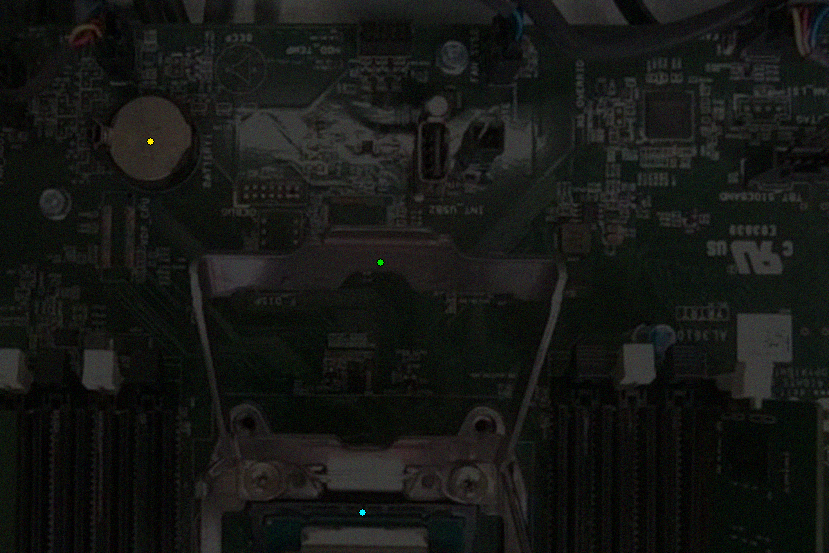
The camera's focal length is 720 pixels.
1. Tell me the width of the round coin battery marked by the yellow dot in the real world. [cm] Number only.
2.3
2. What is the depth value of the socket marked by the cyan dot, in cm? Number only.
16.3
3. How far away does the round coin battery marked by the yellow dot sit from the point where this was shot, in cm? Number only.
16.4
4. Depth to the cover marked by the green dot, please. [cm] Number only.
16.6
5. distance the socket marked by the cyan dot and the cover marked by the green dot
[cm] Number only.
5.8
